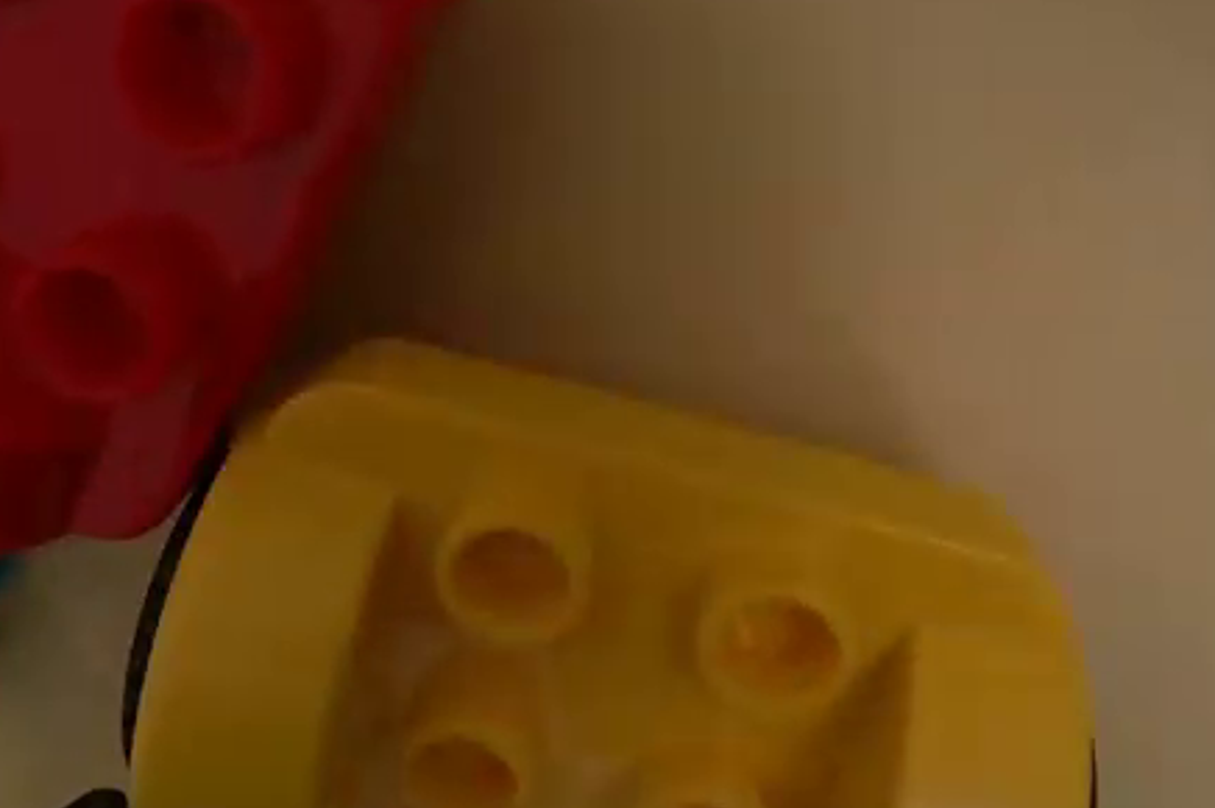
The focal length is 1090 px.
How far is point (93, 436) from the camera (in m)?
0.071
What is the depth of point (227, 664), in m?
0.065
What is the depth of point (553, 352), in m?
0.088
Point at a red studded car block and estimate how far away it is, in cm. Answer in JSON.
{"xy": [1, 84], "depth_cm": 6.3}
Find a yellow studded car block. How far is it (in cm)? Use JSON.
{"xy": [614, 756], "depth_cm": 6.9}
